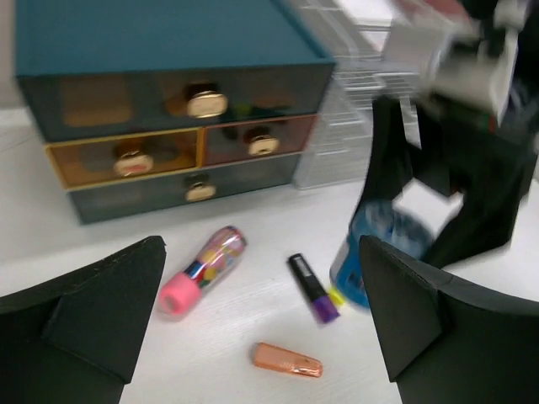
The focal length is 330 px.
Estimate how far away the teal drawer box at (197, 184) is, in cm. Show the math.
Actual size ~ 32.3 cm
Edges: (75, 208), (296, 166)
Size in pixels = sqrt((296 - 75)**2 + (208 - 166)**2) = 225 px
Distance = focal length * actual size / size in pixels = 330 * 32.3 / 225 = 47.4 cm
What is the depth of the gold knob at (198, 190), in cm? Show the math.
Actual size ~ 4.2 cm
Edges: (186, 193), (215, 188)
Size in pixels = sqrt((215 - 186)**2 + (193 - 188)**2) = 29 px
Distance = focal length * actual size / size in pixels = 330 * 4.2 / 29 = 47.8 cm
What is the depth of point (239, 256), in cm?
47.4
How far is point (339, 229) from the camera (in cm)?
54.2
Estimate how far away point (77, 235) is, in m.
0.443
